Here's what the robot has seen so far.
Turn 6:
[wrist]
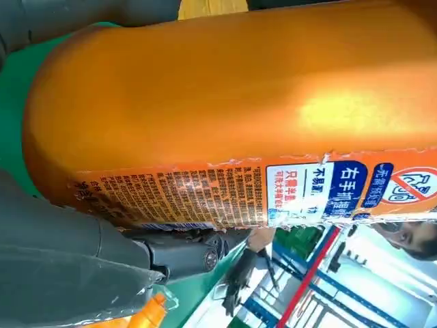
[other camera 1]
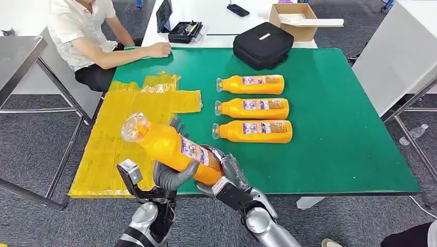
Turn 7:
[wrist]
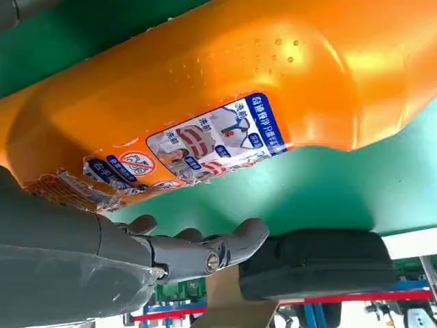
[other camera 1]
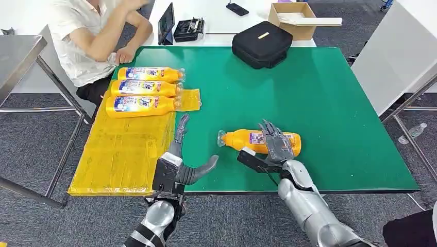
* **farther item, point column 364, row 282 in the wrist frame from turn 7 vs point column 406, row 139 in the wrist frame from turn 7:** point column 364, row 282 in the wrist frame from turn 7
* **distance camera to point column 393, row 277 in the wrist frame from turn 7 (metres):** 0.502
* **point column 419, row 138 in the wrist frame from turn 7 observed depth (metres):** 0.242
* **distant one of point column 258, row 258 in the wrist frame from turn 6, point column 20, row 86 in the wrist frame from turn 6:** point column 258, row 258 in the wrist frame from turn 6
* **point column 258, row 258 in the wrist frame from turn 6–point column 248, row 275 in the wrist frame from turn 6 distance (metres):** 0.064
